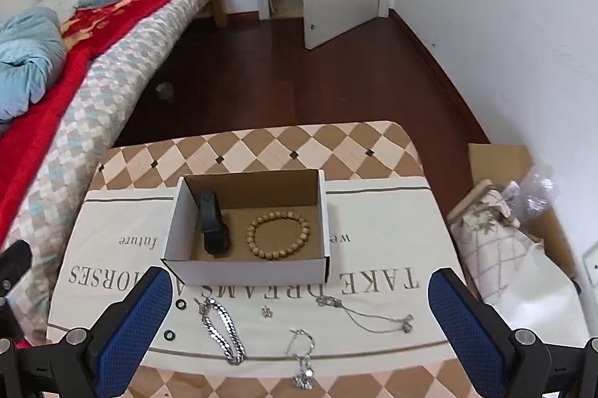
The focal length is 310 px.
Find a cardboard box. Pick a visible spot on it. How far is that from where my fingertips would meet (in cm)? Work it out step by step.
Where the fingertips would meet: pixel (302, 266), depth ≈ 12.9 cm
Cardboard box: pixel (247, 196), depth ≈ 40.8 cm
Forward = object depth - fingertip depth = 40.8 - 12.9 = 27.9 cm
Right of the fingertips ≈ -7.1 cm
Down from the fingertips ≈ -1.6 cm
Distance = √(forward² + right² + down²) = √(27.9² + (-7.1)² + (-1.6)²) = 28.8 cm
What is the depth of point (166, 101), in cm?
140.2
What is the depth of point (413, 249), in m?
0.38
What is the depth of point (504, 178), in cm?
73.2
